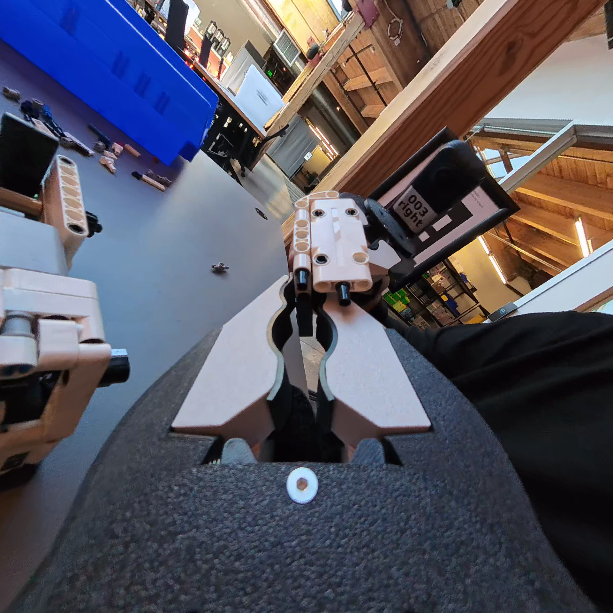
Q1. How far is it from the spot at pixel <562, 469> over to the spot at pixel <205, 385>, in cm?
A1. 29.8

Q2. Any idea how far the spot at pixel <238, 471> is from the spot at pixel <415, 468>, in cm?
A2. 3.8

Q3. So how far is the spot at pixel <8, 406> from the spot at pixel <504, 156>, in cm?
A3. 493.5

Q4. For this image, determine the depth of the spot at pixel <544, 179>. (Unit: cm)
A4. 382.4

